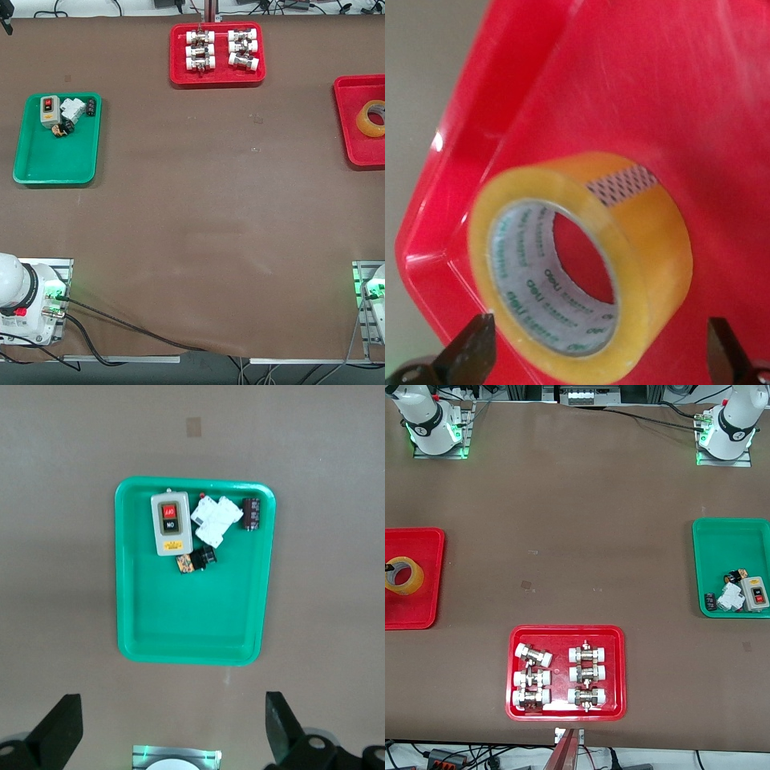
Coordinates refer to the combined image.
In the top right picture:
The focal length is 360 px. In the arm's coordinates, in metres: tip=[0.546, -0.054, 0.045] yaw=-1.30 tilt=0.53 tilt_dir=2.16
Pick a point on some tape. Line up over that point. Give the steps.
Tape: pixel (579, 268)
Spot straight below the gripper: (604, 324)
Error right in the image ≈ -0.047 m
Error up in the image ≈ -0.004 m
Image right, in the arm's axes = (cos(yaw), sin(yaw)) = (cos(-1.30), sin(-1.30)) = (0.267, -0.964)
Image up, in the arm's axes = (-sin(yaw), cos(yaw)) = (0.964, 0.267)
Move = error right * image right + error up * image up = -0.047 * (0.267, -0.964) + (-0.004) * (0.964, 0.267) = (-0.016, 0.044) m
Target = tip + move = (0.546, -0.054) + (-0.016, 0.044) = (0.530, -0.010) m
Distance to move = sqrt((-0.016)^2 + 0.044^2) = 0.047 m
Lined up to begin with (within 0.02 m)? 0.047 >= 0.02, so no
